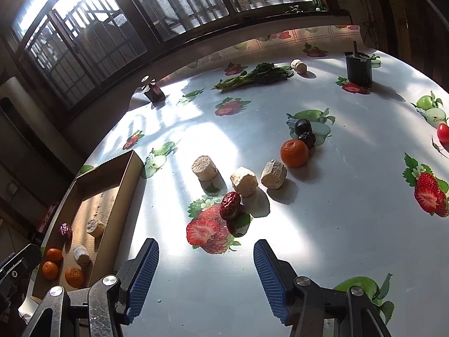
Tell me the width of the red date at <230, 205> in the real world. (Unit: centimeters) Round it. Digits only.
2
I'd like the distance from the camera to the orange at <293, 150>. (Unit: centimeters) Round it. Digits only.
19
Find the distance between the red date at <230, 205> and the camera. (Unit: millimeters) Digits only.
191
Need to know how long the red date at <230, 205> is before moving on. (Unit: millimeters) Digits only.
29
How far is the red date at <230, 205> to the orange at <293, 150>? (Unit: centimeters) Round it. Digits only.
9
